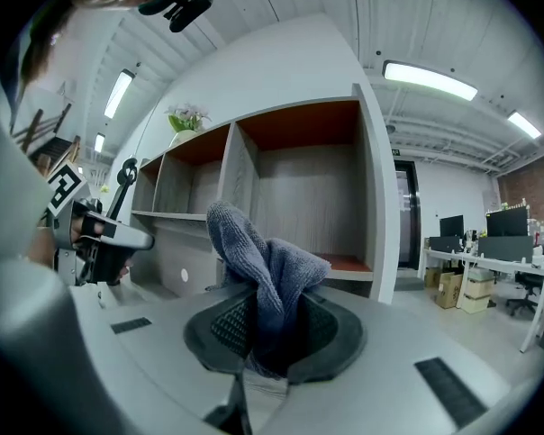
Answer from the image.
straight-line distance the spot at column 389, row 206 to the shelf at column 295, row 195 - 21.4 cm.
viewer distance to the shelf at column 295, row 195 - 31.9 cm.
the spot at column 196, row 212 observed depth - 45.2 cm.
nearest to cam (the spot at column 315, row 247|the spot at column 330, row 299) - The spot at column 330, row 299.
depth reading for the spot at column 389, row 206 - 23.2 cm.
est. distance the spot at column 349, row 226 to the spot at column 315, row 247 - 8.7 cm.
